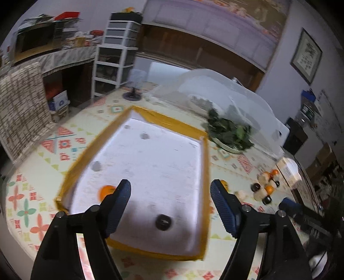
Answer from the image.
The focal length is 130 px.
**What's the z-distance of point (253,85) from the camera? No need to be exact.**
About 1225 millimetres.

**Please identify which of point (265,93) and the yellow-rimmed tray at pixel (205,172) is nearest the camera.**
The yellow-rimmed tray at pixel (205,172).

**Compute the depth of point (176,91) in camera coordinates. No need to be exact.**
About 509 millimetres.

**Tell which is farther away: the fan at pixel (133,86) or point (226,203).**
The fan at pixel (133,86).

